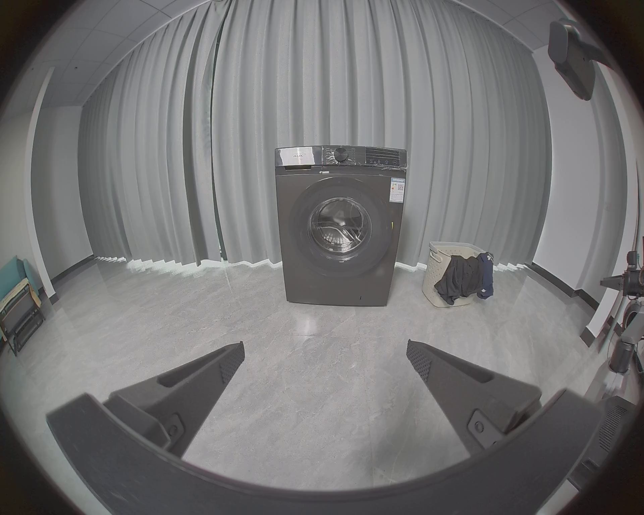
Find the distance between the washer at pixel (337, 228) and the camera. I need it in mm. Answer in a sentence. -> The camera is 819 millimetres from the washer at pixel (337, 228).
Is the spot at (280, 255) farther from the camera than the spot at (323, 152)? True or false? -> true
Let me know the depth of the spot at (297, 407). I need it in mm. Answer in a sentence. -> I'd say 486 millimetres.
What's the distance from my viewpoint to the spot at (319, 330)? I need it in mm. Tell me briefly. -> About 839 millimetres from the camera.
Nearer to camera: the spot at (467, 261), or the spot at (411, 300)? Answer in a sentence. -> The spot at (467, 261) is in front.
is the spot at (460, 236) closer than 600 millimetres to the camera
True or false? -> false
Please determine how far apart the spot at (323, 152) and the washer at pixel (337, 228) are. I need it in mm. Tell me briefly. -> Somewhere around 349 millimetres.
